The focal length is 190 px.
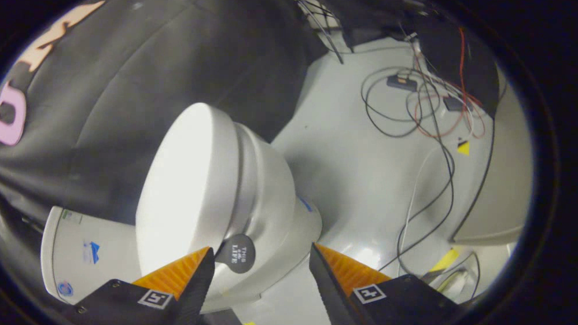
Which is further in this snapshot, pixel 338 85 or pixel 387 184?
pixel 338 85

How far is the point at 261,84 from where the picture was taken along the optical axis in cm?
69.2

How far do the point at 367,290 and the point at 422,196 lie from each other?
0.453 meters

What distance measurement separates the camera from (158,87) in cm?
47.5

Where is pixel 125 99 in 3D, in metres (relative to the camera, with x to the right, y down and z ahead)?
(-0.518, -0.264, 0.419)

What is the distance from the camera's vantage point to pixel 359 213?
491 millimetres

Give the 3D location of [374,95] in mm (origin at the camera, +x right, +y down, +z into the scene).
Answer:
(333, -298, 633)

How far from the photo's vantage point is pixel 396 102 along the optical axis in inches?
22.15

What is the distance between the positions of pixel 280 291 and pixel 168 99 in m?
0.822

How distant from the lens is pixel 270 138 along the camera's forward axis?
2.841 ft

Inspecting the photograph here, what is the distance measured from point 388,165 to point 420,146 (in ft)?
0.410

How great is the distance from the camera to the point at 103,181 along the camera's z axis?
1.584 feet

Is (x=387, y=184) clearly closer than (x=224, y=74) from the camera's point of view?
Yes

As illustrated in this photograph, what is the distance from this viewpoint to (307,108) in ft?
2.702

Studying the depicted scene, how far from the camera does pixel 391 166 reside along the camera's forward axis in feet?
1.615

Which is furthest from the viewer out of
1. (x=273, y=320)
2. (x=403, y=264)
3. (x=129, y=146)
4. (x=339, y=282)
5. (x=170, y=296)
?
(x=129, y=146)

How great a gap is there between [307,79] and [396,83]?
49.6cm

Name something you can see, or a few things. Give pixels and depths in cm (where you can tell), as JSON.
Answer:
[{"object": "booth wall", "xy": [146, 67], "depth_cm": 40.8}, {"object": "white toilet", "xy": [268, 206]}, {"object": "white tank", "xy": [80, 252]}, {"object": "pale grey floor", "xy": [360, 172], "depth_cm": 55.0}]
